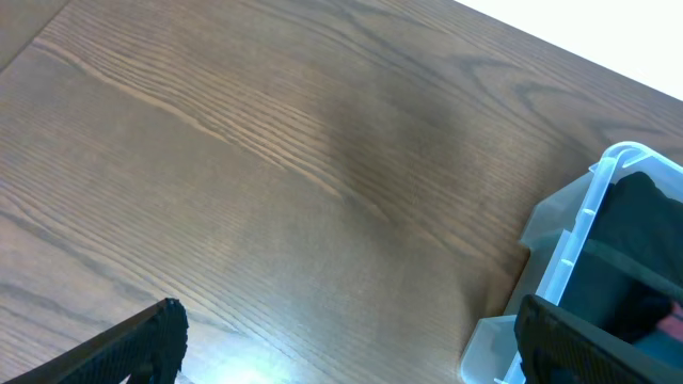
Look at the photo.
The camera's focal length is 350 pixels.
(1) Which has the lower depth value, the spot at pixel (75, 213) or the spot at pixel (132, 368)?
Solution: The closer one is the spot at pixel (132, 368).
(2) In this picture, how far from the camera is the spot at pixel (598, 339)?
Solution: About 6.5 cm.
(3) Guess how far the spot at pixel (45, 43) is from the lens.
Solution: 44.0 cm or so.
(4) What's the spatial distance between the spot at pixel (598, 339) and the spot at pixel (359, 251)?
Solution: approx 33.7 cm
